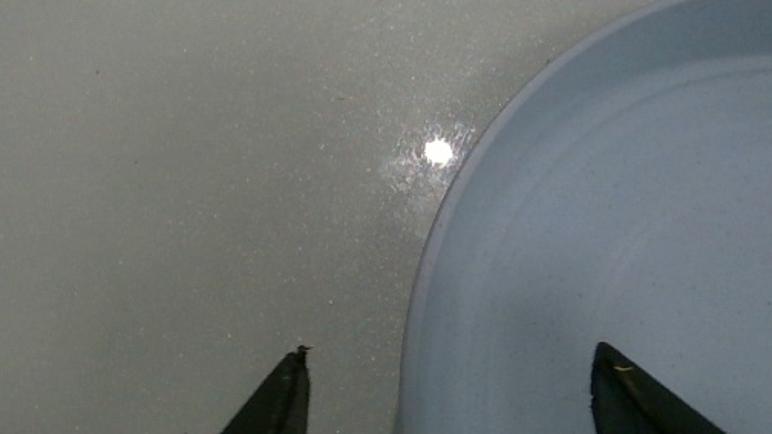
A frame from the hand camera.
How far away is the plate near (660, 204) from the hand's fingertips? Report lengths in inches. Tell me briefly.
=> Something like 3.1 inches.
